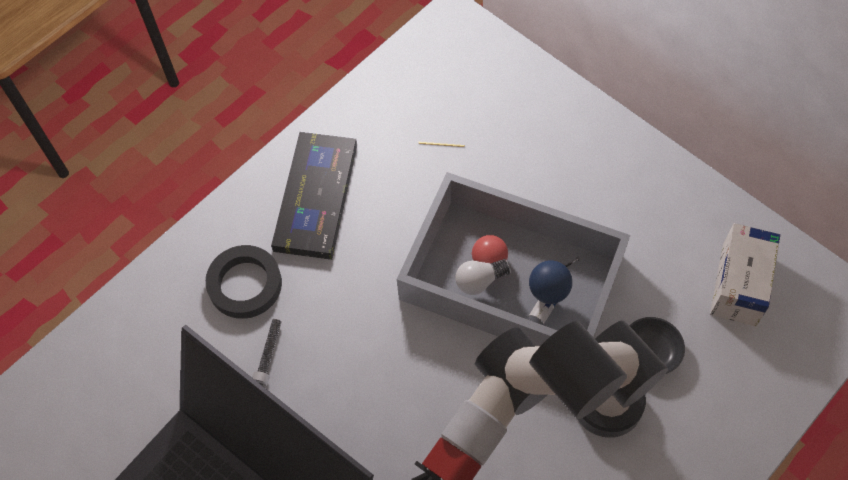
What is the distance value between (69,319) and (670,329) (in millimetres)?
922

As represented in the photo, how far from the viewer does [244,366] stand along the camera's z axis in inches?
63.17

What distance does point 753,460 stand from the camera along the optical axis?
59.91 inches

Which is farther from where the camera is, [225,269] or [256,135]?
[256,135]

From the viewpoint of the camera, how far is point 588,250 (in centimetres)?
167.6

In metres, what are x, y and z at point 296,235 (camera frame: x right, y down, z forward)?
(-0.202, -0.007, 1.679)

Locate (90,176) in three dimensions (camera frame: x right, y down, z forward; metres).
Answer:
(-0.862, -0.164, 2.745)

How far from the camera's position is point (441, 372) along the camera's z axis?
5.226 ft

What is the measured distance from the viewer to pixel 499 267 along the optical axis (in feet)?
5.271

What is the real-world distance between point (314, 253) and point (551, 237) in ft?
1.234

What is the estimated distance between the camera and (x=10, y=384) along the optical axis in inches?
62.98

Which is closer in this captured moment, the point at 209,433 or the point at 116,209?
the point at 209,433

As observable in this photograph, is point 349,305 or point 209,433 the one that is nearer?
point 209,433

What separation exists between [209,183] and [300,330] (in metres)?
1.190

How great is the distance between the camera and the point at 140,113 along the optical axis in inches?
111.44

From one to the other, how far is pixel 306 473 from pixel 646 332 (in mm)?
557

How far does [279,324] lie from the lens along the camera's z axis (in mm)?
1618
